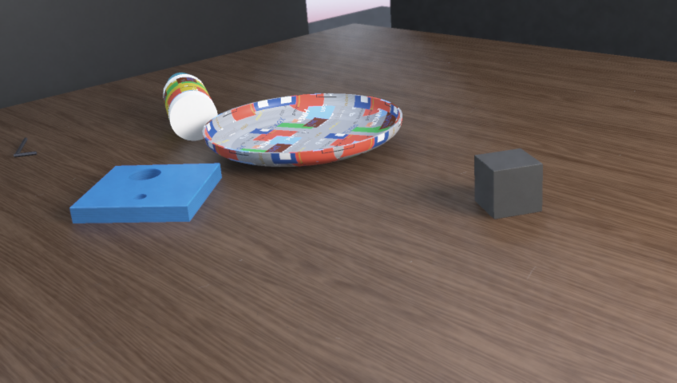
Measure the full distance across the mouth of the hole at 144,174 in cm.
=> 2.6 cm
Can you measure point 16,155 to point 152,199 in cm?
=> 22.6 cm
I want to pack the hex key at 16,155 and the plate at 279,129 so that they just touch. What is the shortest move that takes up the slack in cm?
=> 16.2 cm
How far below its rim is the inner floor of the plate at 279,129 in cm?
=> 1.8 cm
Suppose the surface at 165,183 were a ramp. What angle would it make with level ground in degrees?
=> 0 degrees
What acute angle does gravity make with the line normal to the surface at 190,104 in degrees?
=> 90 degrees
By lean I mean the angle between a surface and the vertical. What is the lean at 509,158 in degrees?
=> 90 degrees
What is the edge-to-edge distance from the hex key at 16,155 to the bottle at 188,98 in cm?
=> 12.2 cm
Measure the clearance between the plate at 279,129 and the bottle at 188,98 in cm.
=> 0.5 cm
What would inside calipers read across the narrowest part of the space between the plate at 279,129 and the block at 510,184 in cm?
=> 10.9 cm
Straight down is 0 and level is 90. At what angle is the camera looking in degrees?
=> 68 degrees
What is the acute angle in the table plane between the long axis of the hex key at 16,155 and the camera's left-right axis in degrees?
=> 80 degrees
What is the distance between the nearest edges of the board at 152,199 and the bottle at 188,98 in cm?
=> 8.9 cm
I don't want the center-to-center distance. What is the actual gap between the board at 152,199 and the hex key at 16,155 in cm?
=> 12.6 cm
